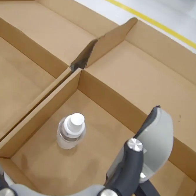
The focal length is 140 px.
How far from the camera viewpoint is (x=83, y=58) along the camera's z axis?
26.2cm

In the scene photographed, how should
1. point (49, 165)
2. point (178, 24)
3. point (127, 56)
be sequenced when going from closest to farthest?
point (49, 165) → point (127, 56) → point (178, 24)

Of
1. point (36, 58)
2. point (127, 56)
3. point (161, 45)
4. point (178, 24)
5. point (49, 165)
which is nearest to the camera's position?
point (49, 165)

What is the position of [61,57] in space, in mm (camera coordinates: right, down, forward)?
(-72, -80, 268)

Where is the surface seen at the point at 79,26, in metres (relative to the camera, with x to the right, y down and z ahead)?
(-0.056, -0.219, 0.426)

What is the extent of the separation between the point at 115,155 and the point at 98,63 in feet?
0.60

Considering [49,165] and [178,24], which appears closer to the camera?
[49,165]

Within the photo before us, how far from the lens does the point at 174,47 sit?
394mm

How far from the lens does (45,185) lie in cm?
22.2

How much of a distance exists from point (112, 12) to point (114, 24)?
1.30 meters

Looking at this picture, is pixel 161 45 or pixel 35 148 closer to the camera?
pixel 35 148

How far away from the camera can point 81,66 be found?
10.56 inches

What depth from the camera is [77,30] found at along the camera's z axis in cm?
40.8

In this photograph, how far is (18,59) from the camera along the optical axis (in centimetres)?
31.1

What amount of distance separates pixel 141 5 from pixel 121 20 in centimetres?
42.7

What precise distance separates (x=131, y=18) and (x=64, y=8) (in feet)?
0.70

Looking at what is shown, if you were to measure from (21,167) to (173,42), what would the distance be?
0.45 meters

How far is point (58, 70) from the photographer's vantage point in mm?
288

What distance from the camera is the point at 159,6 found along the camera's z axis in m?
1.78

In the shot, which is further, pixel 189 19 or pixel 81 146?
pixel 189 19

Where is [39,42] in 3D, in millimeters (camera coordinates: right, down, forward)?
(-120, -116, 271)

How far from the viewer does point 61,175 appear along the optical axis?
9.32 inches

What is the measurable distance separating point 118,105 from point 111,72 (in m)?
0.07
